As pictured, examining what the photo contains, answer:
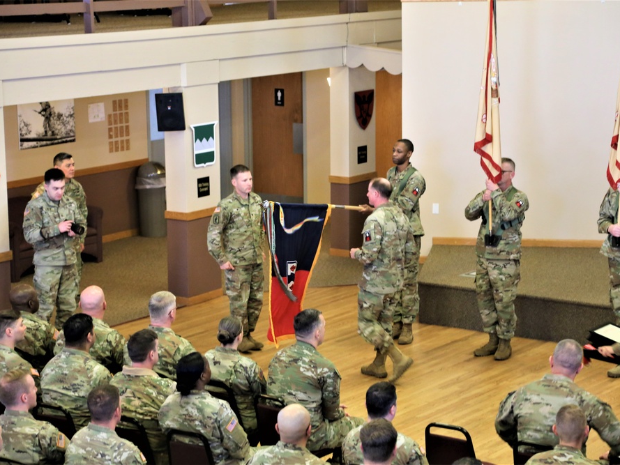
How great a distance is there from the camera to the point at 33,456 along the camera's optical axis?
29.2 feet

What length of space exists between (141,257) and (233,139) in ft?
17.8

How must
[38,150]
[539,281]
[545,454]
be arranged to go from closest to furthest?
[545,454], [539,281], [38,150]

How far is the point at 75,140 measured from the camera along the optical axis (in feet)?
74.3

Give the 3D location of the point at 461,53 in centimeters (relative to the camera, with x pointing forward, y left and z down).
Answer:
(1847, -164, -195)

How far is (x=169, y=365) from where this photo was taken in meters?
11.0

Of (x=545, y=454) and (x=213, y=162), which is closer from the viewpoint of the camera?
(x=545, y=454)

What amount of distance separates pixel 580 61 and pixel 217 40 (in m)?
3.91

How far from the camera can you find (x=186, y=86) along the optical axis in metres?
18.1

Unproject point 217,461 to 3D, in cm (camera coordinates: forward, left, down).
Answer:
(925, 50, 125)

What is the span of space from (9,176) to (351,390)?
828cm

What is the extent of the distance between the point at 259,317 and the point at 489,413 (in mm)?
4879

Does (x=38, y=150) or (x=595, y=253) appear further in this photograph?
(x=38, y=150)

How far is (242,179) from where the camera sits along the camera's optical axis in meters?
15.1

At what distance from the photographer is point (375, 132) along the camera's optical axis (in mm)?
23880

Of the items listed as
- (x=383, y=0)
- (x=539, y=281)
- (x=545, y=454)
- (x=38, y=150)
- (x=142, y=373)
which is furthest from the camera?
(x=383, y=0)

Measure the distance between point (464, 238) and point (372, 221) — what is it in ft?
17.5

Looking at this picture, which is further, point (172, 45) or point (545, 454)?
point (172, 45)

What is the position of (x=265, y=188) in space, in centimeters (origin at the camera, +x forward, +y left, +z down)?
(2744, 72, -71)

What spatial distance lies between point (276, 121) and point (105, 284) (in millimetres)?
7342

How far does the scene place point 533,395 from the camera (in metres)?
9.25

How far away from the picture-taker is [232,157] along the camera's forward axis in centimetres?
2726

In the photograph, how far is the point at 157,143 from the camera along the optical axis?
81.1 ft
